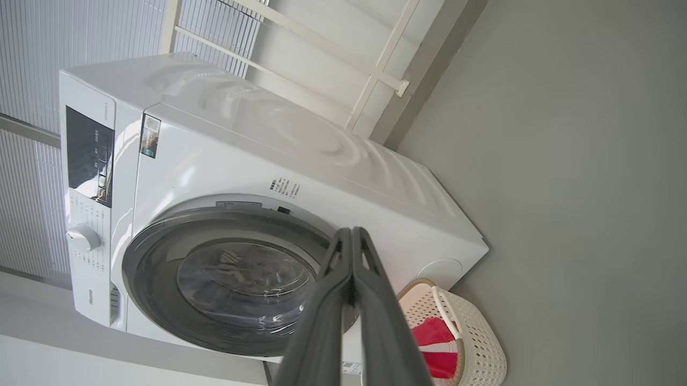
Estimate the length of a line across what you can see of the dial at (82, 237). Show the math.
Real size ~ 5.5 cm
Edge pixels: (73, 226), (92, 250)
Size in the image = sqrt((92 - 73)**2 + (250 - 226)**2) = 31 px
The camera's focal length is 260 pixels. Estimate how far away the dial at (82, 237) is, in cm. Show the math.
Distance = focal length * real size / size in the image = 260 * 5.5 / 31 = 46.1 cm
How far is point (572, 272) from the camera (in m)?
0.432
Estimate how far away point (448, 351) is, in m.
0.469
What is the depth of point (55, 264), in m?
1.794
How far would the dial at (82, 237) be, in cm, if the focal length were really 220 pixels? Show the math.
Distance = focal length * real size / size in the image = 220 * 5.5 / 31 = 39.0 cm
